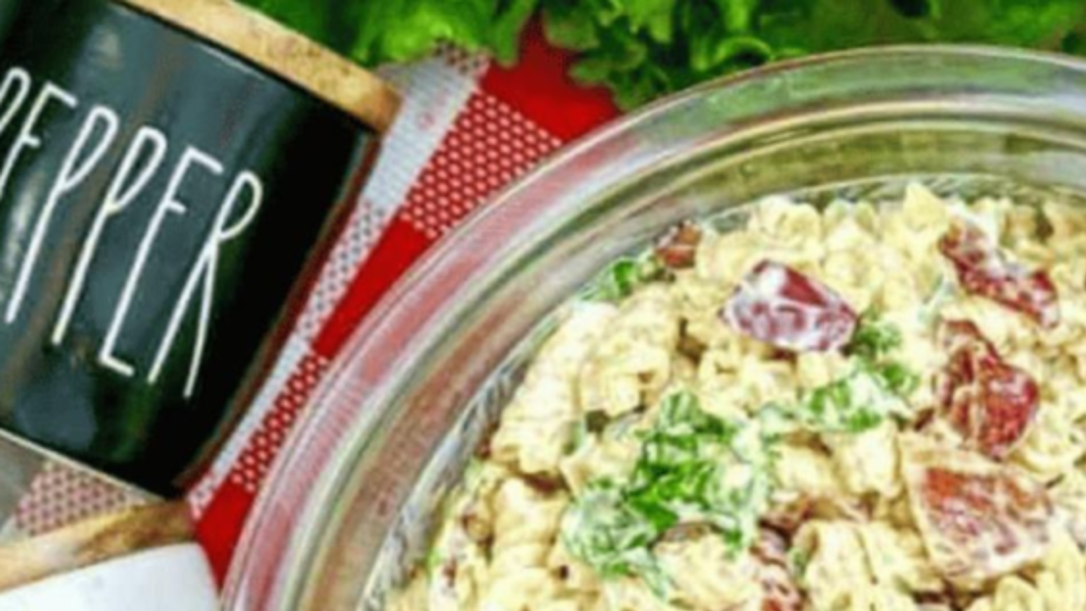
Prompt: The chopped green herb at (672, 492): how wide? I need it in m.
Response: 0.024m.

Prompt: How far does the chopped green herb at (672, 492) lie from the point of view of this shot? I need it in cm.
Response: 70.6cm.

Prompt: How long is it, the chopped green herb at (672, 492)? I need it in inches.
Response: 1.4in.

